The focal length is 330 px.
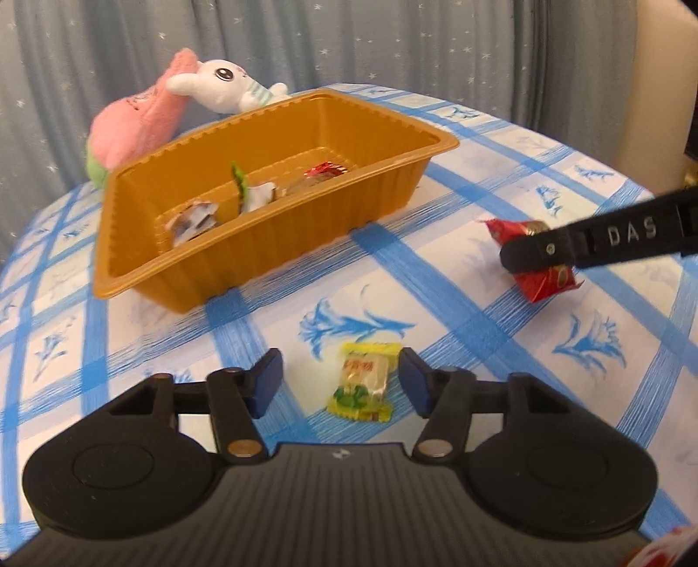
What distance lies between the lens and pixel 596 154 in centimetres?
87.6

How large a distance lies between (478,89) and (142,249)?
1.149 metres

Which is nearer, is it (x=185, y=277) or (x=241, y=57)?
(x=185, y=277)

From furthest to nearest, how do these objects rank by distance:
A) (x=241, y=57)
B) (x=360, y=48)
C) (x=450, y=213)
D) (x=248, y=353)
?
(x=360, y=48) → (x=241, y=57) → (x=450, y=213) → (x=248, y=353)

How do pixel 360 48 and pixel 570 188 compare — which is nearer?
pixel 570 188

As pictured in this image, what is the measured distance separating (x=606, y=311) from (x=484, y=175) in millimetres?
185

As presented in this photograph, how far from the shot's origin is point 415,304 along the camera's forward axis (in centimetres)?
19.3

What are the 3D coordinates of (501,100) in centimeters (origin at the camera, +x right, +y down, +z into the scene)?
(58.6, -63.8, 94.8)

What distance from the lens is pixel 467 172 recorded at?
30.3cm

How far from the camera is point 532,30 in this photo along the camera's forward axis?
0.822 meters

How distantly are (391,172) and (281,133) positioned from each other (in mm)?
180

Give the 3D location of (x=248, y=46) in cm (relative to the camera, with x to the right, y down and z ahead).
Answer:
(-19.9, -49.8, 55.5)

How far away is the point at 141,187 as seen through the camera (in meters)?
0.282

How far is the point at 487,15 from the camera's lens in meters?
0.739

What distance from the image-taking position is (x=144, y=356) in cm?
18.4

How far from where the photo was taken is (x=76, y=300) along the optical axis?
0.761 ft

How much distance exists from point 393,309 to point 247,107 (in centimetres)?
37.2

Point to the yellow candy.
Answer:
(362, 382)
